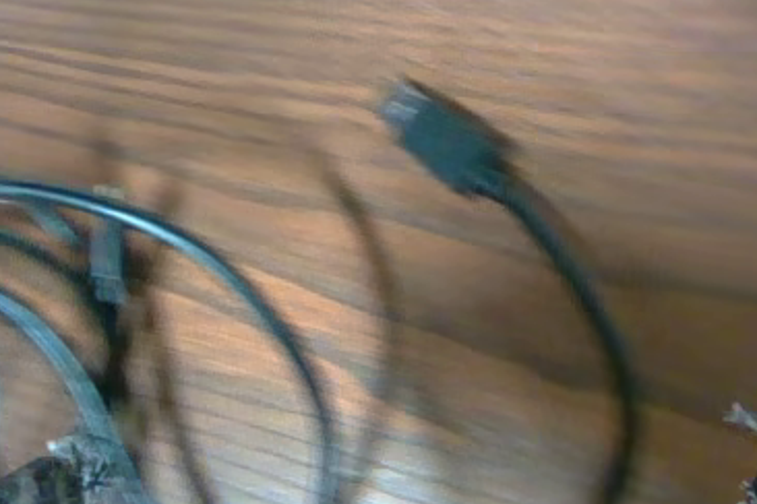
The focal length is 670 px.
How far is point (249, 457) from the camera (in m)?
0.174
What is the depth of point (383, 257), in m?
0.177
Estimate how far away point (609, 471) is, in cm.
15.0
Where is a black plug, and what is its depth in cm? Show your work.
Location: (449, 139)
Endpoints: (427, 166), (467, 110)
Apparent size = sqrt((467 - 427)**2 + (166 - 110)**2) = 69 px
Physical size ~ 1.9 cm
Distance = focal length * physical size / apparent size = 670 * 1.9 / 69 = 18.4 cm
